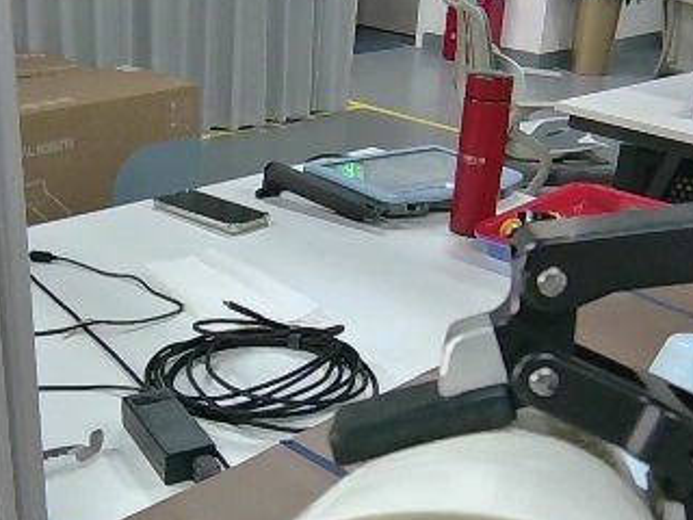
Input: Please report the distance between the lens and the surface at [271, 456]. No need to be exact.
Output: 29 inches
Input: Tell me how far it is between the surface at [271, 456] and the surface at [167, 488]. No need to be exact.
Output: 5 inches
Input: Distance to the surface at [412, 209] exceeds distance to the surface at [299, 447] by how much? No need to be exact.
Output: 28 inches
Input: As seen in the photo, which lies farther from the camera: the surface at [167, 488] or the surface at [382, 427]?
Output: The surface at [167, 488]
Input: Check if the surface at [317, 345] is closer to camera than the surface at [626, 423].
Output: No
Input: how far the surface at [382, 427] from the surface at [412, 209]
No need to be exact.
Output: 49 inches
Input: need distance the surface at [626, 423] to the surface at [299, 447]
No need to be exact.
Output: 22 inches
